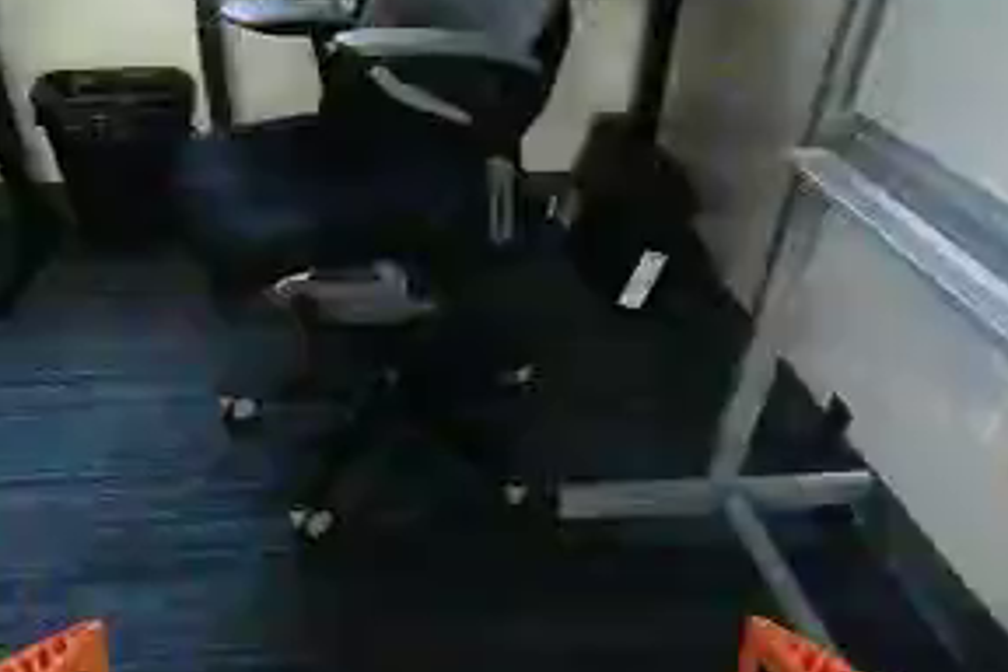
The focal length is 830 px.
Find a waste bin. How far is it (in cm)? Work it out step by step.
Position in the image: (113, 124)
Endpoints: (113, 71), (113, 246)
Size in pixels = 246 - 71 = 175 px
Actual size ≈ 43.3 cm
Depth = focal length · actual size / size in pixels = 830 · 43.3 / 175 = 205.4 cm
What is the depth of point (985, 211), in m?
0.775
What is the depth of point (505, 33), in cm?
109.3
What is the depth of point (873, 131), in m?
0.935
